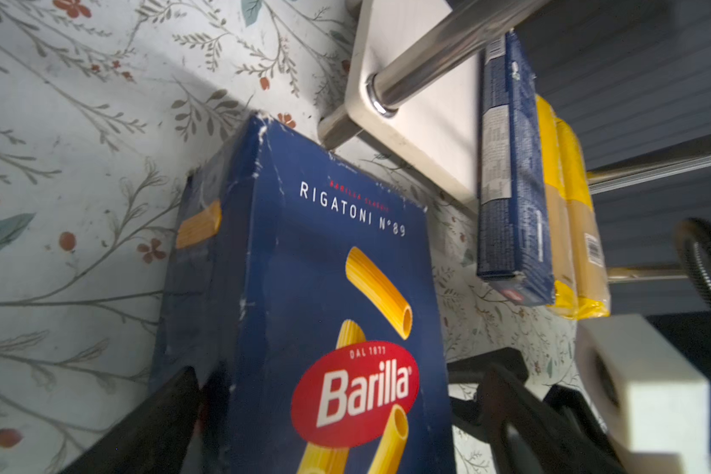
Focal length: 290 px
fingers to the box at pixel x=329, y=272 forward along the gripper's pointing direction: 2.7 cm.
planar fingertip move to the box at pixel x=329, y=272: Left: 0.4 cm; up: 2.1 cm.
